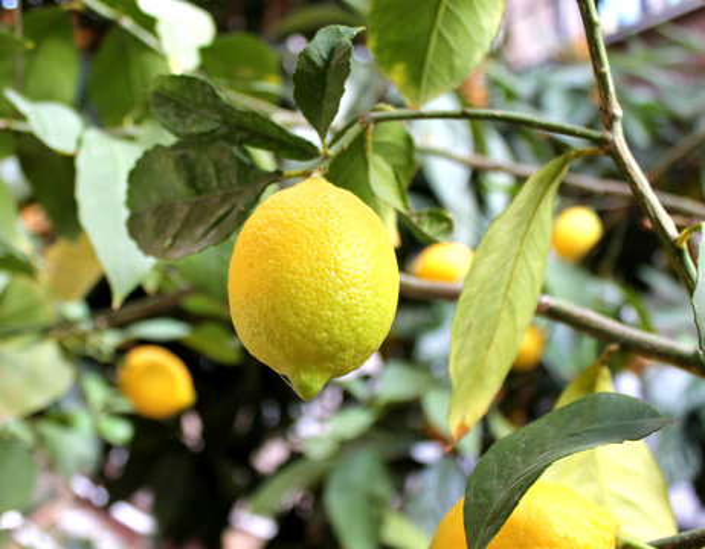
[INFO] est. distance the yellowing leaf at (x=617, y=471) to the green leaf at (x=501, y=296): 9.5 cm
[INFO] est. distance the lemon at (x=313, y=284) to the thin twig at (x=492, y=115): 10.1 cm
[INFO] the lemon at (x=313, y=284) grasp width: 6.2 cm
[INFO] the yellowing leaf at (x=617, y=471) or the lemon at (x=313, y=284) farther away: the yellowing leaf
